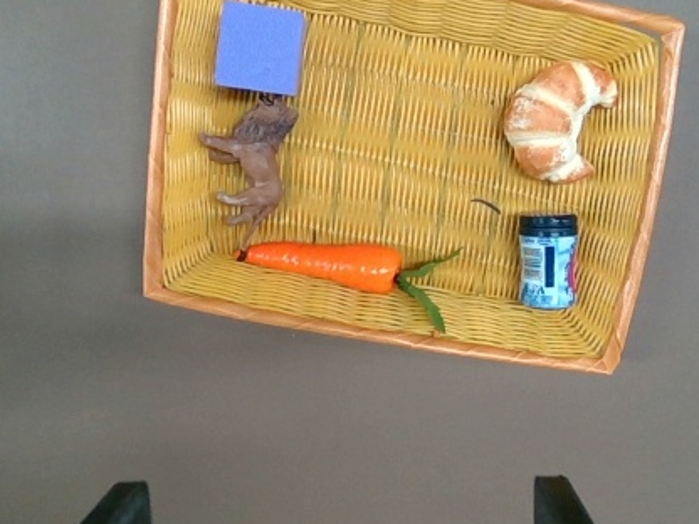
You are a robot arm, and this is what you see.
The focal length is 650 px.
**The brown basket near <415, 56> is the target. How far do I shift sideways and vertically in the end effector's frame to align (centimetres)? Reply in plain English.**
Move 3.7 cm to the right and 17.9 cm up.

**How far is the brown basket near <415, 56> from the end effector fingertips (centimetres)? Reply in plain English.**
I'd put it at 44.7 cm.

